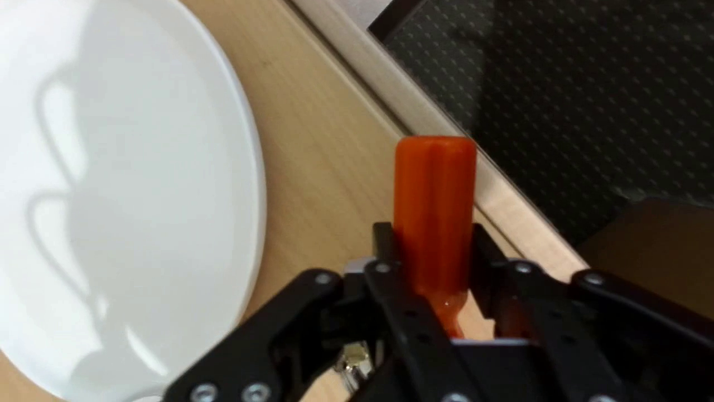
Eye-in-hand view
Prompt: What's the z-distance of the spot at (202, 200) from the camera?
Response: 0.219 m.

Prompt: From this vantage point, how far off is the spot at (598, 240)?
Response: 0.692 m.

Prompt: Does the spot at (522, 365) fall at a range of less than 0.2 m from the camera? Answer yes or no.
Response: Yes.

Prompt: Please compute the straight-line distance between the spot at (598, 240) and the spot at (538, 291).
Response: 0.679 m.

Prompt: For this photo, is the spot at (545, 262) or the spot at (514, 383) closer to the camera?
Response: The spot at (514, 383).

